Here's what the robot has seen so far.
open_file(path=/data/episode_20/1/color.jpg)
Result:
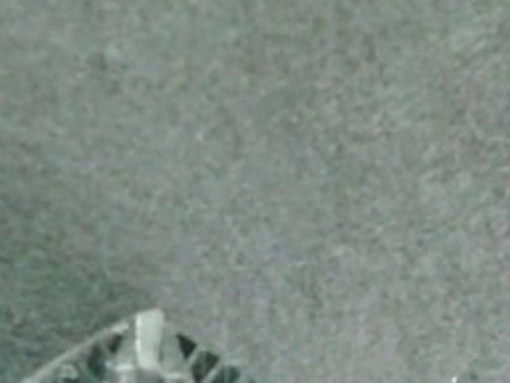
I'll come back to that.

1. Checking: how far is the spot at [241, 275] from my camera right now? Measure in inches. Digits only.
5.0
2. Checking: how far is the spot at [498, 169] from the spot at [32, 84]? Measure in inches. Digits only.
2.7
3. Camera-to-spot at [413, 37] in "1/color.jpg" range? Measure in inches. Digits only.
5.1
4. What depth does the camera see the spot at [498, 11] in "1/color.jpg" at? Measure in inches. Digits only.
5.1
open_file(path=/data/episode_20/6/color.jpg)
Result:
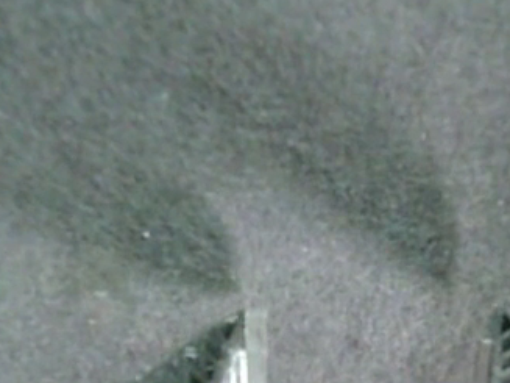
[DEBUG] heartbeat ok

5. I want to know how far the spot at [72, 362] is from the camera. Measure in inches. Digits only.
5.7
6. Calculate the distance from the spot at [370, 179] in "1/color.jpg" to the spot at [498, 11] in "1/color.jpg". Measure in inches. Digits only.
1.2
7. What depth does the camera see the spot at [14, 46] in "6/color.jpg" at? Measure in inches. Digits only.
5.0
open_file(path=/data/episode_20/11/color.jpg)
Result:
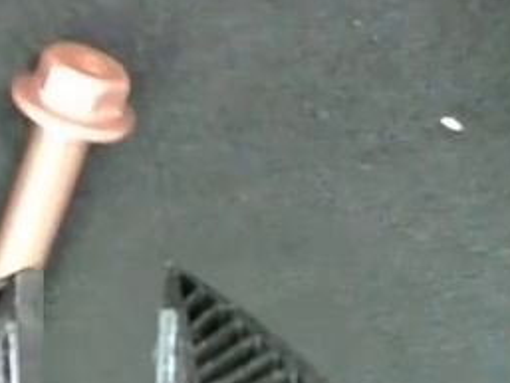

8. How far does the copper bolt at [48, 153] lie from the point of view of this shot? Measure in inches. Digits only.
6.4
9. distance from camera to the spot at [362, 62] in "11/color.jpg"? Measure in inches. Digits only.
7.2
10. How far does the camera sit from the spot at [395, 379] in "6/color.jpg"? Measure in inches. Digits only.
5.5
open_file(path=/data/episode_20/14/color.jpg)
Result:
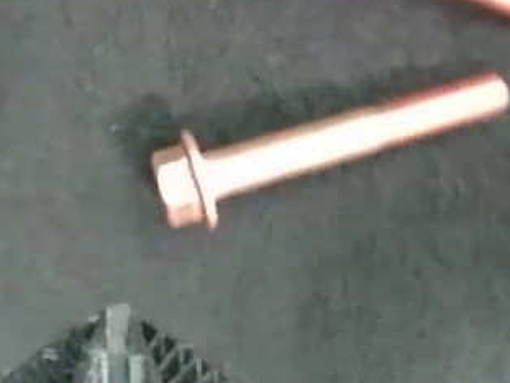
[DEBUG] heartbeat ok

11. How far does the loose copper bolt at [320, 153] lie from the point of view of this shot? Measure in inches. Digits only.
6.3
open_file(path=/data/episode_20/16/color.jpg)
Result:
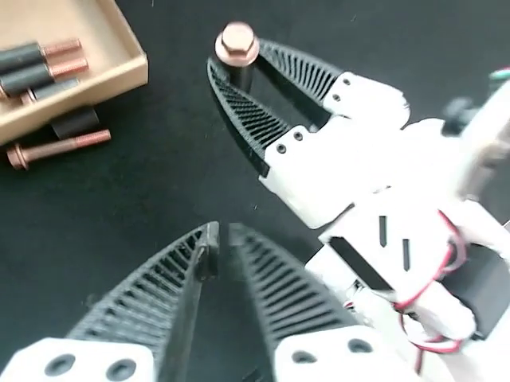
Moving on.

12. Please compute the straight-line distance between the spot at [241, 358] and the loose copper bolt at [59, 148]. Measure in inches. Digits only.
9.1
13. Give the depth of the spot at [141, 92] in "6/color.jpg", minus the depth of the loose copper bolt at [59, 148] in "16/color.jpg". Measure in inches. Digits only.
-6.6
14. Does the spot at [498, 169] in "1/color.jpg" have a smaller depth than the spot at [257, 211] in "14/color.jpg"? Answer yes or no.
Yes.
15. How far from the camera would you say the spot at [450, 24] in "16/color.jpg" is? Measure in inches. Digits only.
16.0
